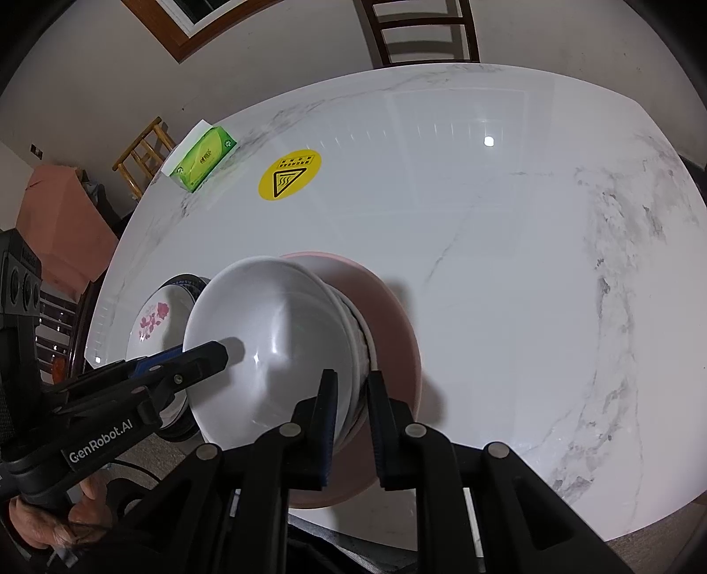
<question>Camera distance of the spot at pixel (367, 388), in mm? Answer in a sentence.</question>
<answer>From where the picture was taken, the spot at pixel (367, 388) is about 107 millimetres away.</answer>
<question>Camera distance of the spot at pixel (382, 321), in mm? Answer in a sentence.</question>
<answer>From where the picture was taken, the spot at pixel (382, 321) is about 134 millimetres away.</answer>
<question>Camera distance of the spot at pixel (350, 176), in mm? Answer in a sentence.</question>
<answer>From where the picture was taken, the spot at pixel (350, 176) is about 290 millimetres away.</answer>
